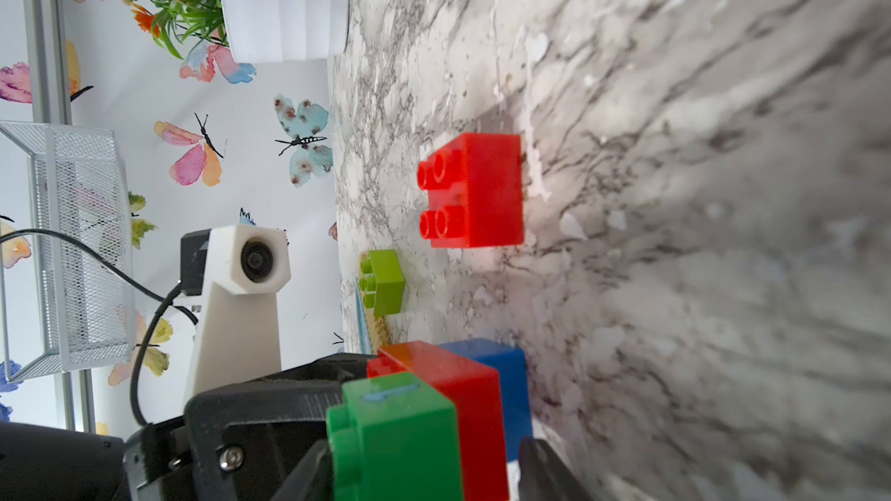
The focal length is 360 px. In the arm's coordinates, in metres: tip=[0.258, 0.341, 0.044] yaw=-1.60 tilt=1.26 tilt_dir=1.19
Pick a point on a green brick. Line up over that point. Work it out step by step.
Green brick: at (393, 436)
Where the gripper would land: (538, 436)
Error right in the picture ≈ 0.020 m (measured parallel to the ground, though from here the point appears left of the landing spot)
Error up in the picture ≈ 0.022 m
Picture right, in the arm's axes = (cos(yaw), sin(yaw)) = (cos(-1.60), sin(-1.60)) = (-0.029, -1.000)
Picture up, in the arm's axes = (-sin(yaw), cos(yaw)) = (1.000, -0.029)
Move = error right × picture right + error up × picture up = 0.020 × (-0.029, -1.000) + 0.022 × (1.000, -0.029) = (0.021, -0.021) m
New position = tip + move = (0.258, 0.341) + (0.021, -0.021) = (0.279, 0.320) m
Distance to move = √(0.021² + (-0.021)²) = 0.030 m
Lined up before moving (within 0.02 m)? 0.030 ≥ 0.02, so no
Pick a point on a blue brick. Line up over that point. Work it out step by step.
Blue brick: at (507, 358)
Where the gripper would land: (538, 436)
Error right in the picture ≈ -0.011 m
Error up in the picture ≈ 0.019 m
Picture right, in the arm's axes = (cos(yaw), sin(yaw)) = (cos(-1.60), sin(-1.60)) = (-0.029, -1.000)
Picture up, in the arm's axes = (-sin(yaw), cos(yaw)) = (1.000, -0.029)
Move = error right × picture right + error up × picture up = -0.011 × (-0.029, -1.000) + 0.019 × (1.000, -0.029) = (0.019, 0.010) m
New position = tip + move = (0.258, 0.341) + (0.019, 0.010) = (0.277, 0.351) m
Distance to move = √(0.019² + 0.010²) = 0.021 m
Lined up before moving (within 0.02 m)? 0.021 ≥ 0.02, so no
